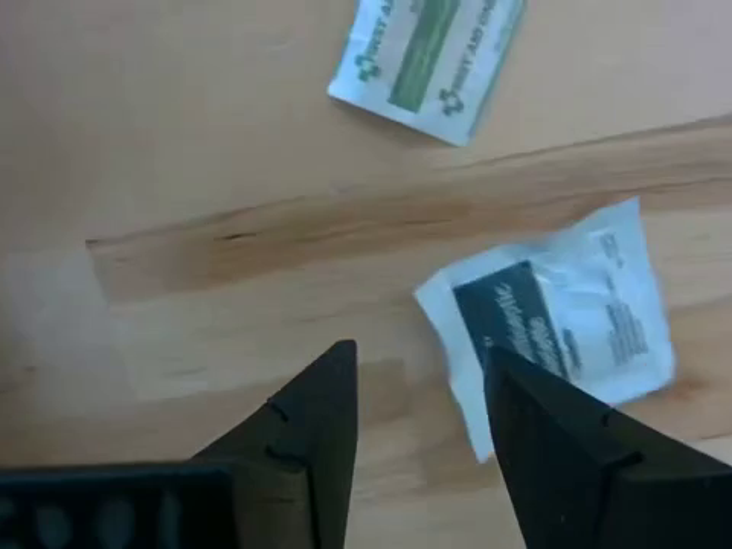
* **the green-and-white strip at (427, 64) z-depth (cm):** 10.7
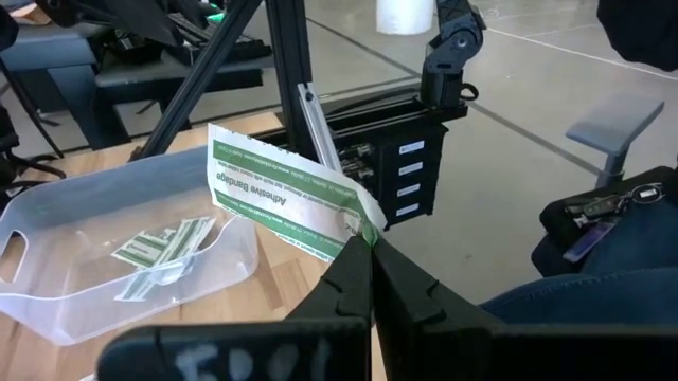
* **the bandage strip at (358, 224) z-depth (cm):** 10.5
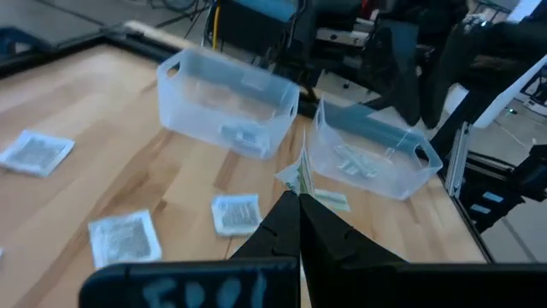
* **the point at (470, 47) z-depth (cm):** 20.8
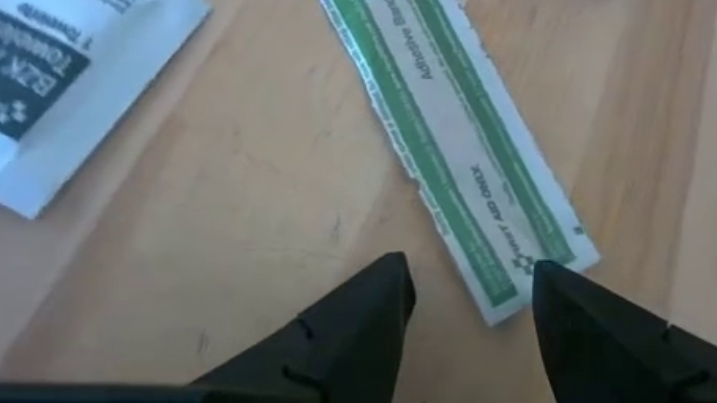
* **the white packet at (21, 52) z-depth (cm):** 9.4
